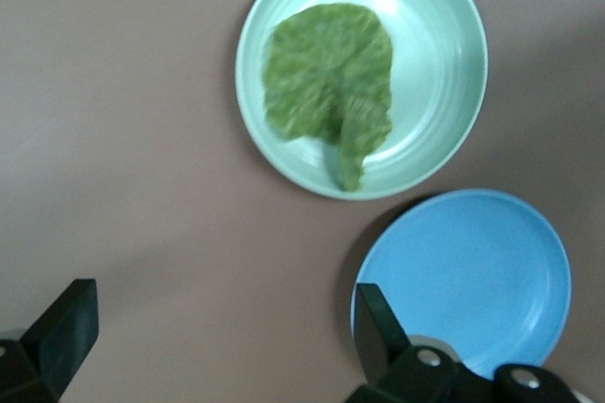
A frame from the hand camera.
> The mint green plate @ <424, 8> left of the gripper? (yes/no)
no
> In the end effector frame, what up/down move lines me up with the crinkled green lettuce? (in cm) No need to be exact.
up: 10
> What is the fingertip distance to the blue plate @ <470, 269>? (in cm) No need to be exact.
30
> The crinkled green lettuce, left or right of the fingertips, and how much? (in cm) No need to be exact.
right: 7
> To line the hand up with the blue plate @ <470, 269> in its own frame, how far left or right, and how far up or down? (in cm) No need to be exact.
right: 20 / down: 7
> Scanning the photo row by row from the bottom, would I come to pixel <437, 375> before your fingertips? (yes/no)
yes
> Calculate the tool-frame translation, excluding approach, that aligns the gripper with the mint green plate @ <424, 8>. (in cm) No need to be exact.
right: 15 / up: 15
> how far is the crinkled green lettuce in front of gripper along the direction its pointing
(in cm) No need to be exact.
19
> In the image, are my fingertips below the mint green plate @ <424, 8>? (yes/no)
yes
